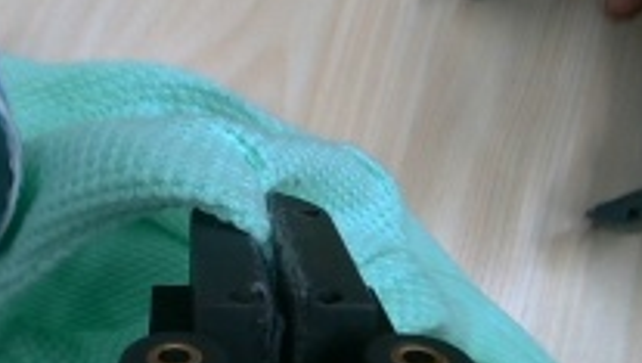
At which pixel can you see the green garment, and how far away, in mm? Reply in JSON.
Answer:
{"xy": [113, 187], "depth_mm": 101}

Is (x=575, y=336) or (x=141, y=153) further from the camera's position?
(x=575, y=336)

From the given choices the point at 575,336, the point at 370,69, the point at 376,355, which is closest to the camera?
the point at 376,355

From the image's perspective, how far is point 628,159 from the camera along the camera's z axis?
25.0 cm

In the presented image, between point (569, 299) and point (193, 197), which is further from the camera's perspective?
point (569, 299)

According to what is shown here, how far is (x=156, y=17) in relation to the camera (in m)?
0.221

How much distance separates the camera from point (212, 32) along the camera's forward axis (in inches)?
8.86

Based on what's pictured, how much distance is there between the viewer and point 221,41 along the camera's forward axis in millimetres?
224

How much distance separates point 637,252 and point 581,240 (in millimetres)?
19

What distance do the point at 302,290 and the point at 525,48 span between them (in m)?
0.203

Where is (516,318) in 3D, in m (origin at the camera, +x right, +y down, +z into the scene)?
(0.056, 0.041, 0.211)

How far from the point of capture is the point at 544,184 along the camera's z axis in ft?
0.773

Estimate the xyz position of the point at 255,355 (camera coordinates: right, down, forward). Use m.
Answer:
(-0.008, 0.020, 0.078)

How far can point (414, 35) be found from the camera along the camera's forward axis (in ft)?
0.815

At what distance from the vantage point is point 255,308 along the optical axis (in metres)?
0.078

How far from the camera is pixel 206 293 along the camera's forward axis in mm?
79

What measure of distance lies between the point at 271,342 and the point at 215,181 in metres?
0.028

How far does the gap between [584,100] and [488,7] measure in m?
0.047
